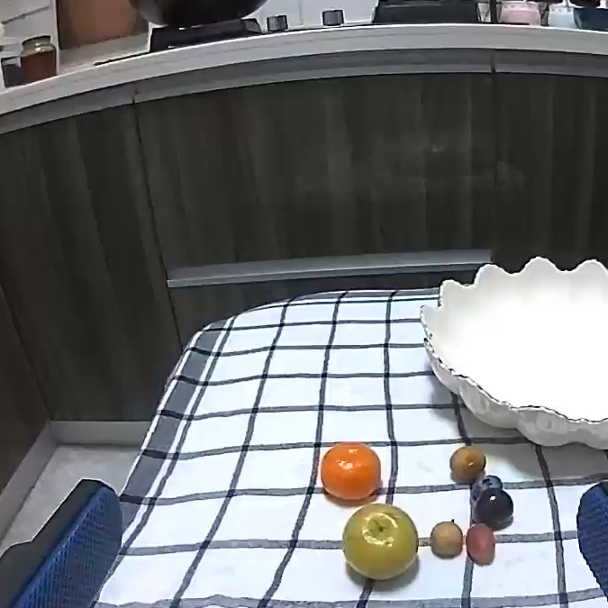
**Given a 10 centimetres finger opening, is the green apple narrow enough? Yes or no?**
yes

**For the wok to end up at the white scalloped bowl located at (x=593, y=358), does it shift right or left?**
right

**in the image, relative to the white scalloped bowl located at (x=593, y=358), is the green apple left or right?**
left

**Tell me whether the green apple has to head closer to the camera or farther from the camera to reach the white scalloped bowl located at (x=593, y=358).**
farther

**Which is it for the wok to reach the green apple: farther from the camera, or closer to it?**
closer

